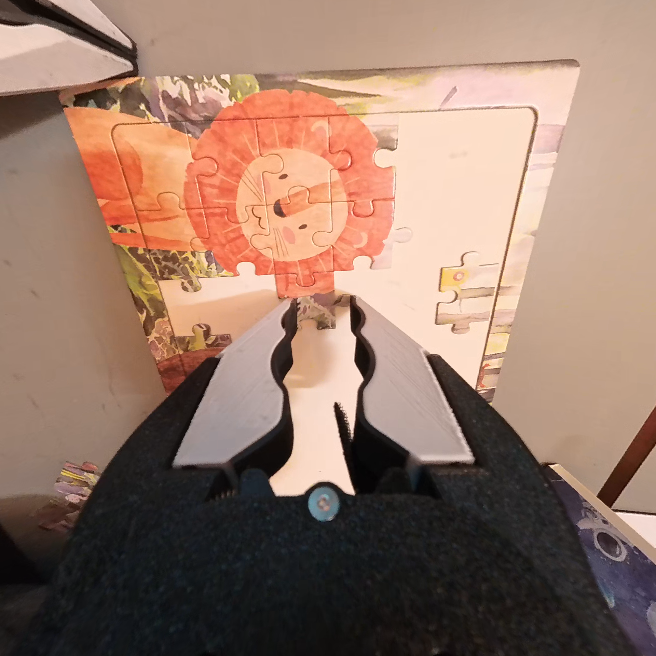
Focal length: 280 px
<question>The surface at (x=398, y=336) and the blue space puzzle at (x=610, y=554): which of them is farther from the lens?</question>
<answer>blue space puzzle at (x=610, y=554)</answer>
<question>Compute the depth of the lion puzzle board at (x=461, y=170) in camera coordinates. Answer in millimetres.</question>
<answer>131</answer>
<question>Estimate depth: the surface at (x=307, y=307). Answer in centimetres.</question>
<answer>15.7</answer>
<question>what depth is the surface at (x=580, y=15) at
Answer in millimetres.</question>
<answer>109</answer>
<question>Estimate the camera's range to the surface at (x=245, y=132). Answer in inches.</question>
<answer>4.8</answer>
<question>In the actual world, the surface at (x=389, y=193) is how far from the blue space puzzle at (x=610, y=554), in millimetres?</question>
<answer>262</answer>
